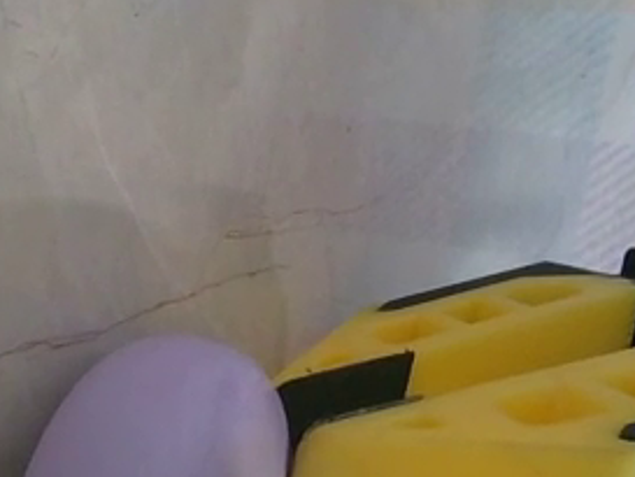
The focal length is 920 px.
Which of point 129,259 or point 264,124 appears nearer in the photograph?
point 129,259

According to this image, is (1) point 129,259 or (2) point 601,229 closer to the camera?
(1) point 129,259

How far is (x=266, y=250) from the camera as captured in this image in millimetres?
140

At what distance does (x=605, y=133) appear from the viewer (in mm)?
346

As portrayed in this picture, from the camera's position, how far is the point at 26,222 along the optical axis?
0.09 m

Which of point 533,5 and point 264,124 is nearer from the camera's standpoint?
point 264,124

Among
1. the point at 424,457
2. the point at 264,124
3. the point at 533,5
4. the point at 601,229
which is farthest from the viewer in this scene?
the point at 601,229

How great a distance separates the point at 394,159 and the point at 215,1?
0.07 meters

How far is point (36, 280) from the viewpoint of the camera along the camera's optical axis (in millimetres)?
95

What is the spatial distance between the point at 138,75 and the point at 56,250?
0.02m

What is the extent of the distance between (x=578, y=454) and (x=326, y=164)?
0.07m

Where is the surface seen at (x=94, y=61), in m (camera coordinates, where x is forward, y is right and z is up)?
(0.098, -0.024, 0.019)

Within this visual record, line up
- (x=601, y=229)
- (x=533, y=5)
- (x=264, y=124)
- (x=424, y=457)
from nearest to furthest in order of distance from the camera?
(x=424, y=457)
(x=264, y=124)
(x=533, y=5)
(x=601, y=229)

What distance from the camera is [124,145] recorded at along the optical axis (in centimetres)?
10.5

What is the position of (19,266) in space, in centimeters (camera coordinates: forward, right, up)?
(9.3, -3.1, -0.3)

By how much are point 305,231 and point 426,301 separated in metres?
0.02

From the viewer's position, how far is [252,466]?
0.10 meters

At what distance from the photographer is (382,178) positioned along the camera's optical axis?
0.574 ft

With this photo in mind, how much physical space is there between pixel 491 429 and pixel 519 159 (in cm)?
16.0

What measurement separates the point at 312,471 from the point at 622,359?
4.1cm

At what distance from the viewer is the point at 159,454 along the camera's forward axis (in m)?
0.09

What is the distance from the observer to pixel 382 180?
0.17 meters

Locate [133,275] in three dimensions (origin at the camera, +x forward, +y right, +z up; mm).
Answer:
(111, -23, -5)
